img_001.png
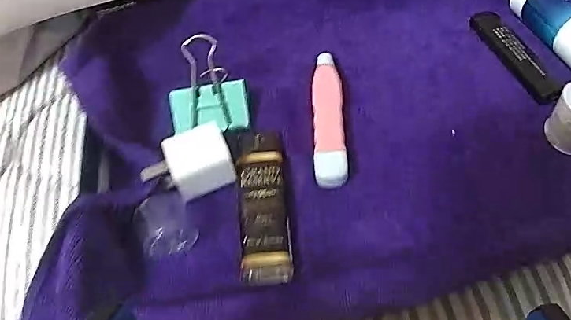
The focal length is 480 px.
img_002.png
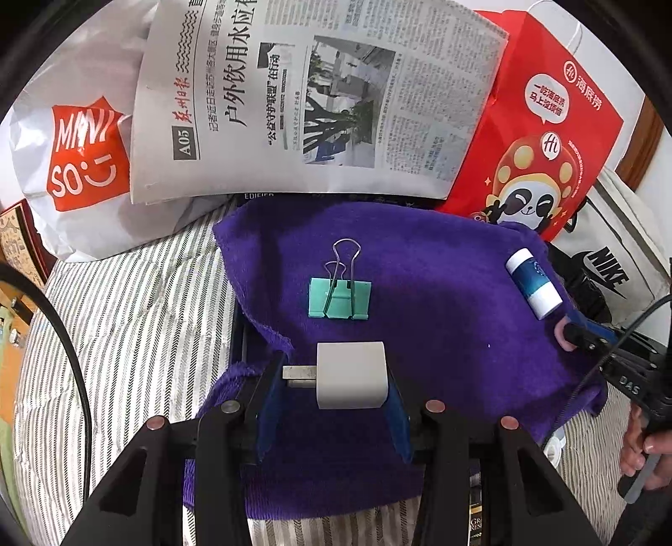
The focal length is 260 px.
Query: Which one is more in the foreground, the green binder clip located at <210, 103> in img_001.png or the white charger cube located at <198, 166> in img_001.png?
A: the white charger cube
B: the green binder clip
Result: A: the white charger cube
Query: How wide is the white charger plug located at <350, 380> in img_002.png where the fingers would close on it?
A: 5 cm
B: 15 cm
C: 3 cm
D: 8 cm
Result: C: 3 cm
